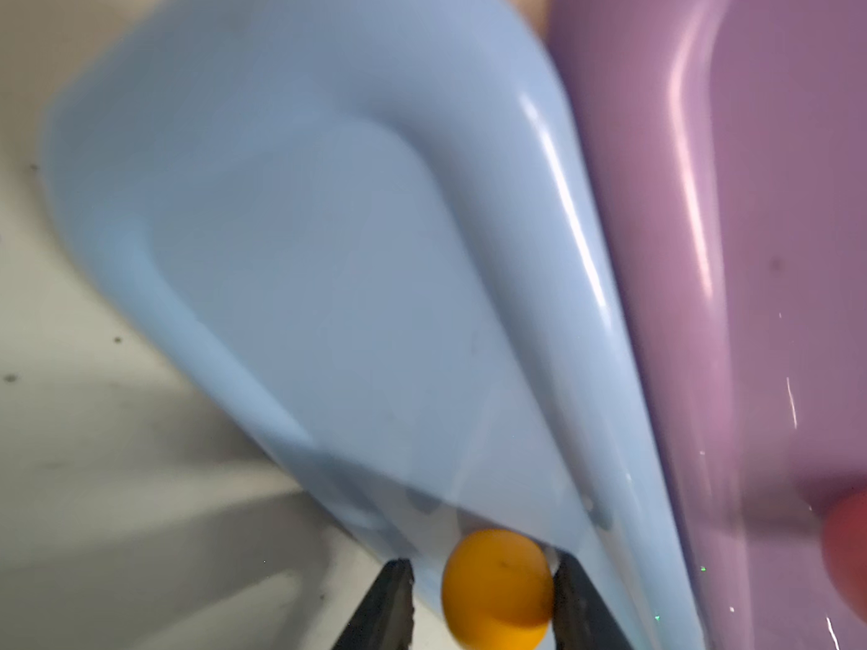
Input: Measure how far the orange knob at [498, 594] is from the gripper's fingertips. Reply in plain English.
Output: The gap from the gripper tips to the orange knob at [498, 594] is around 1.2 centimeters.
